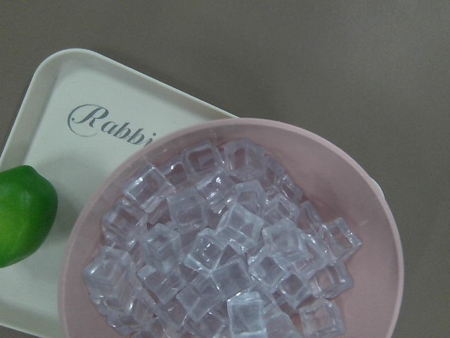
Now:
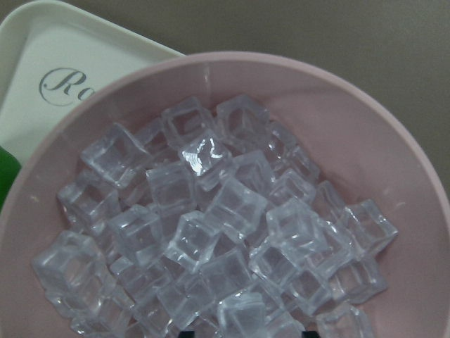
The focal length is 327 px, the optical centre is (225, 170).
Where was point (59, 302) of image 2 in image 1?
[98, 303]
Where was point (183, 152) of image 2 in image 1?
[199, 183]
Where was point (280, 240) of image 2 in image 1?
[274, 251]
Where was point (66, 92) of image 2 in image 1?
[91, 125]
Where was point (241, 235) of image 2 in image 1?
[243, 247]
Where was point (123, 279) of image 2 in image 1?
[149, 283]
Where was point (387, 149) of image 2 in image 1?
[353, 184]
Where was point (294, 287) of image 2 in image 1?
[282, 287]
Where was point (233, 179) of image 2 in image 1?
[237, 204]
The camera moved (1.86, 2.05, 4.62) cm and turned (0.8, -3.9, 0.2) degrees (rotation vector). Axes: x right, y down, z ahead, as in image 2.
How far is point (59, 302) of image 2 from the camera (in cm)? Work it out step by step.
Match in image 1: (98, 303)
Lens distortion: small
With the camera's turn undone = (98, 303) rotated by (-0.8, 3.9, -0.2) degrees = (123, 306)
Shift in x = 123 - 59 = 64 px
Pixels from centre = 123 - 225 = -102 px
Depth = (focal length * move right - pixels from centre * move ahead) / shift = (327 * 1.86 - (-102) * 4.62) / 64 = (608.22 - (-471.24)) / 64 = 1079.46 / 64 = 16.9 cm
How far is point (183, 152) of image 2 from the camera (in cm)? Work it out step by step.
Match in image 1: (199, 183)
Lens distortion: small
With the camera's turn undone = (199, 183) rotated by (-0.8, 3.9, -0.2) degrees = (221, 188)
Shift in x = 221 - 183 = 38 px
Pixels from centre = 221 - 225 = -4 px
Depth = (focal length * move right - pixels from centre * move ahead) / shift = (327 * 1.86 - (-4) * 4.62) / 38 = (608.22 - (-18.48)) / 38 = 626.7 / 38 = 16.5 cm
